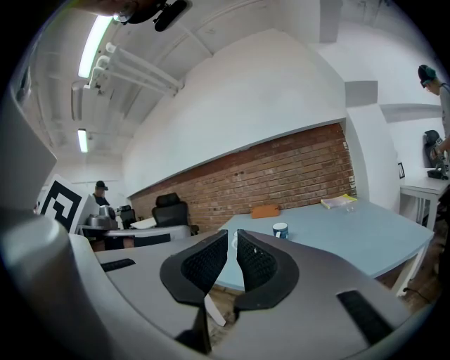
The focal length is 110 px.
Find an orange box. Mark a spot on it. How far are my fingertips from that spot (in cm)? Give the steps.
Where the fingertips would meet: pixel (222, 229), depth: about 10.7 cm
Orange box: pixel (266, 210), depth: about 84.9 cm
Forward = object depth - fingertip depth = 84.9 - 10.7 = 74.2 cm
Right of the fingertips: about 31.9 cm
Down from the fingertips: about 21.0 cm
Total distance = sqrt(forward^2 + right^2 + down^2) = sqrt(74.2^2 + 31.9^2 + 21.0^2) = 83.5 cm
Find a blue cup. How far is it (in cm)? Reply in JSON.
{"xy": [280, 229], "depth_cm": 45.5}
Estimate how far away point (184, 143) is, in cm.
128.4
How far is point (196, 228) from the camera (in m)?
1.173
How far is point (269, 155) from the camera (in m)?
0.956
